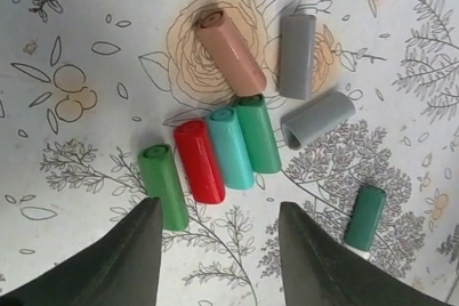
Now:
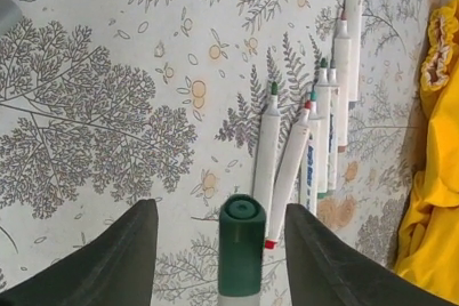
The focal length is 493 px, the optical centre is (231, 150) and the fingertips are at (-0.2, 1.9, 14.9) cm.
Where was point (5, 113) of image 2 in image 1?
[297, 194]
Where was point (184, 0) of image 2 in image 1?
out of view
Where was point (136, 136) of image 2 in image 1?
[380, 235]
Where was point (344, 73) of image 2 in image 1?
out of view
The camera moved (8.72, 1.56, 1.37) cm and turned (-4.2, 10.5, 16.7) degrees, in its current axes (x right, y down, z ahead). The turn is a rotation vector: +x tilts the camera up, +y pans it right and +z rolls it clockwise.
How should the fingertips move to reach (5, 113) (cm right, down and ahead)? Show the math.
Match in image 1: (297, 194)
Lens distortion: small
With the camera's turn undone = (297, 194) rotated by (4.2, -10.5, -16.7) degrees = (212, 150)
Shift in x = 212 - 5 = 207 px
Pixels from centre = 212 - 231 = -19 px
Depth = (focal length · move right - pixels from centre · move ahead) / shift = (493 · 8.72 - (-19) · 1.37) / 207 = (4298.96 - (-26.03)) / 207 = 4324.99 / 207 = 20.9 cm
Right of the camera = (x - centre x) · depth / focal length = (5 - 231) · 20.9 / 493 = -9.6 cm
Down from the camera = (y - centre y) · depth / focal length = (113 - 150) · 20.9 / 493 = -1.6 cm
Offset = (right, down, depth) - fingertips = (-9.6, -1.6, 20.9) - (-0.2, 1.9, 14.9) = (-9.4, -3.5, 6.0) cm
Is that point where the fingertips would close? no
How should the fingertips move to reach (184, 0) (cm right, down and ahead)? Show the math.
Match in image 1: out of view, so can't triangulate
Depth by eye ≈ 26.3 cm
Right of the camera = (x - centre x) · depth / focal length = (184 - 231) · 26.3 / 493 = -2.5 cm
Down from the camera = (y - centre y) · depth / focal length = (0 - 150) · 26.3 / 493 = -8.0 cm
Offset = (right, down, depth) - fingertips = (-2.5, -8.0, 26.3) - (-0.2, 1.9, 14.9) = (-2.3, -9.9, 11.4) cm
Is that point where the fingertips would close? no
